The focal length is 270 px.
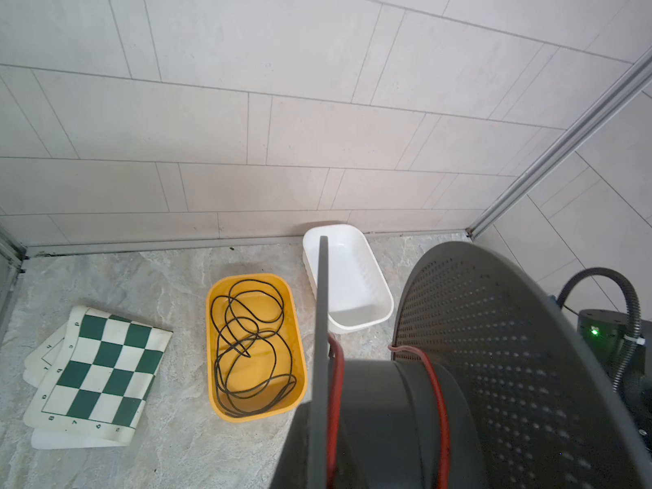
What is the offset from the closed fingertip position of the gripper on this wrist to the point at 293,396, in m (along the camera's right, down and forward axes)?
(-0.053, 0.195, 0.375)

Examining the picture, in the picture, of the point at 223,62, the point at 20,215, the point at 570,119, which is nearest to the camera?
the point at 223,62

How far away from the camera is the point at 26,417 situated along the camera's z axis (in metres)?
0.380

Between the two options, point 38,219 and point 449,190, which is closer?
point 38,219

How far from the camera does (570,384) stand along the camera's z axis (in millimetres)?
71

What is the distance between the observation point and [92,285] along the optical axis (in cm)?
51.2

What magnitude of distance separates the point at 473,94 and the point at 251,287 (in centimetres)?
55.9

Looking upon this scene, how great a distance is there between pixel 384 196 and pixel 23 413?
784 millimetres

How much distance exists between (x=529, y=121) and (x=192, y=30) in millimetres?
670

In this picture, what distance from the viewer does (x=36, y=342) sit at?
43.7 cm

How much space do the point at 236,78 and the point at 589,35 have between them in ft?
1.964

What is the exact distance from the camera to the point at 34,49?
32.6 cm

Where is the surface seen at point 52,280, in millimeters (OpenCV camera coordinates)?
(-531, 64, 498)

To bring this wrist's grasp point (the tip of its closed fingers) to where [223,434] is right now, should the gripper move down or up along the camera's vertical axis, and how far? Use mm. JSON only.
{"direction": "down", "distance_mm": 246}

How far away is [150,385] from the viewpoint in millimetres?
427

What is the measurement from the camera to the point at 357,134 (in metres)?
0.547

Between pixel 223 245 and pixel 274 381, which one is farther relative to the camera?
pixel 223 245

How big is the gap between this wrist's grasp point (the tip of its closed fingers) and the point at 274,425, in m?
0.457

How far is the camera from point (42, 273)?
19.73 inches

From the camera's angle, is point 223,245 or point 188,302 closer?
point 188,302

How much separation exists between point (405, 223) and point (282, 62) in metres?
0.550

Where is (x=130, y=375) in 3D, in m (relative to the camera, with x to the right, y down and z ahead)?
(-0.333, 0.207, 0.436)

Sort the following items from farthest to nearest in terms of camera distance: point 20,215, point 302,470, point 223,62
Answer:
point 20,215 → point 223,62 → point 302,470

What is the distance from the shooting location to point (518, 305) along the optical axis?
9.0 centimetres

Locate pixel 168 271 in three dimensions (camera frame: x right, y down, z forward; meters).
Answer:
(-0.340, 0.056, 0.570)

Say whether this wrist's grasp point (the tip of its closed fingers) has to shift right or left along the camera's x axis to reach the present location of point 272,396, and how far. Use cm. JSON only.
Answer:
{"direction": "left", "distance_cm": 9.5}

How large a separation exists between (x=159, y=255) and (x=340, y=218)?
439 millimetres
